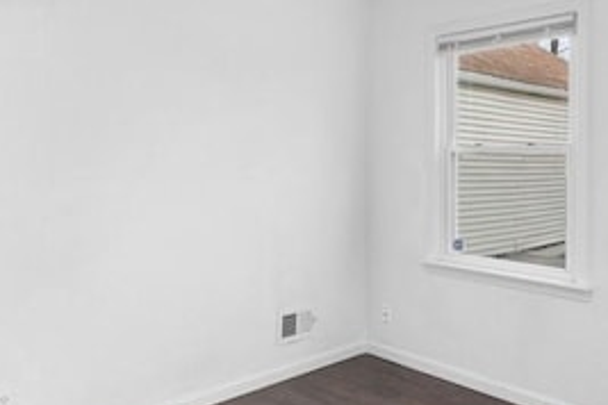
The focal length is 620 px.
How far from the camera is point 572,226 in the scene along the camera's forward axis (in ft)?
11.0

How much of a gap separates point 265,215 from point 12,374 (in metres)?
1.61

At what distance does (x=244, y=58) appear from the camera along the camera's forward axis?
11.7 feet

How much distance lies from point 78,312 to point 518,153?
2578 millimetres

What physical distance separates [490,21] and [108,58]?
7.06 feet

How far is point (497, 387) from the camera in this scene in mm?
3696

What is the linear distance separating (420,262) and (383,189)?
55 cm

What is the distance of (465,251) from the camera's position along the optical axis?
156 inches

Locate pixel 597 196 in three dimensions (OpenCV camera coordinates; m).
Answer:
(1.49, -0.04, 3.25)

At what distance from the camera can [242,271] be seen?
12.0ft

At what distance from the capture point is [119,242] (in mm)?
3088

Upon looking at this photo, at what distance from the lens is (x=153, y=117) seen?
125 inches

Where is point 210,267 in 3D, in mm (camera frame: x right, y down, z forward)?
(-534, 355, 3500)

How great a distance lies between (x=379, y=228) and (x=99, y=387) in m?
2.12

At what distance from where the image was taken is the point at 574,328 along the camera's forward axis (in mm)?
3362

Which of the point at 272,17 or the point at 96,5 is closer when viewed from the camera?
the point at 96,5

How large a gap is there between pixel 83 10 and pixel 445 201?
2.41 meters

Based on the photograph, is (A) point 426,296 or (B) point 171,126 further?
(A) point 426,296

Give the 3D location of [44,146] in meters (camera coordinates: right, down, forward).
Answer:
(-1.20, -0.26, 2.77)

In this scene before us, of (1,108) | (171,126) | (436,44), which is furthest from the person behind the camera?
(436,44)

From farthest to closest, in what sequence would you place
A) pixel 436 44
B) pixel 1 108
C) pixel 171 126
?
pixel 436 44, pixel 171 126, pixel 1 108

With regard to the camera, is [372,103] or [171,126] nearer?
[171,126]

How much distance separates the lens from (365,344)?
4.44 m
